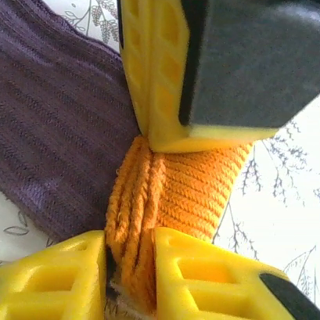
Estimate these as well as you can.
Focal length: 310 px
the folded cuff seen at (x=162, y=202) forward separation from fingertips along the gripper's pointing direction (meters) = 0.01
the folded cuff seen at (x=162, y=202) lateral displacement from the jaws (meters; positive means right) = 0.01
